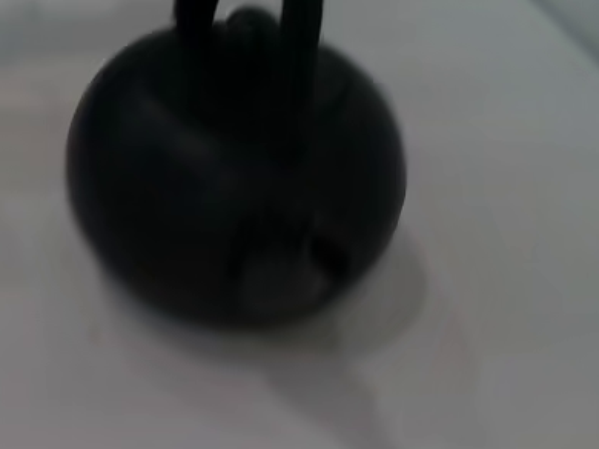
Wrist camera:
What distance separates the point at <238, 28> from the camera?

Estimated at 323 mm.

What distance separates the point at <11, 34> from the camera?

Estimated at 498 mm.

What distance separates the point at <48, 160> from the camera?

Estimated at 417 mm.

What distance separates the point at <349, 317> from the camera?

Estimated at 368 mm.

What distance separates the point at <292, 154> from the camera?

Estimated at 309 mm.

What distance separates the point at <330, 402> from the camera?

Estimated at 333 mm.

